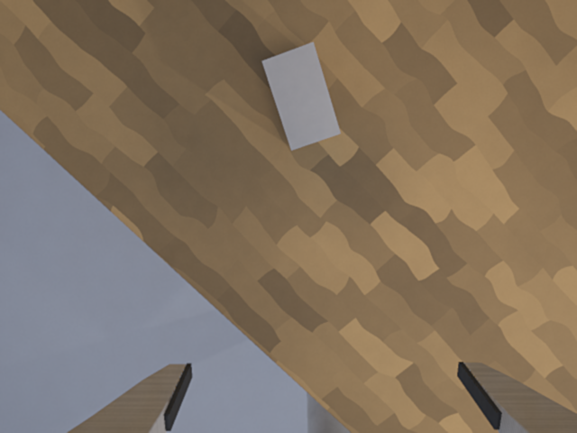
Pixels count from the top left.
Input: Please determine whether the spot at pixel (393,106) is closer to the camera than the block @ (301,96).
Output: no
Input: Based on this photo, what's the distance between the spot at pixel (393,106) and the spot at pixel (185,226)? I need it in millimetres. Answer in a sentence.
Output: They're about 182 millimetres apart.
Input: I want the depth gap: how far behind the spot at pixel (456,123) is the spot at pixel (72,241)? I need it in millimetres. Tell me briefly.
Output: Estimated 965 millimetres.
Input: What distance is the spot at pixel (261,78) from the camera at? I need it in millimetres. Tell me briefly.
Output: Close to 255 millimetres.
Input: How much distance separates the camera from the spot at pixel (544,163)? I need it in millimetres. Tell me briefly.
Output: Estimated at 261 millimetres.
